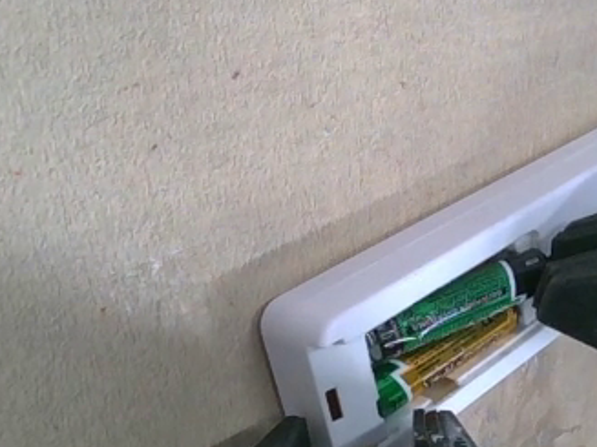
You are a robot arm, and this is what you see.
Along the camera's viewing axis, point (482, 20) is 177 mm out.
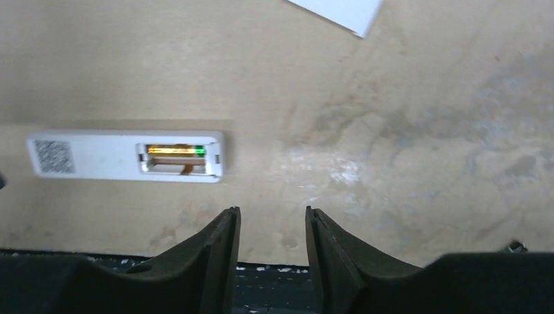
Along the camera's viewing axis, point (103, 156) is 220 mm out.
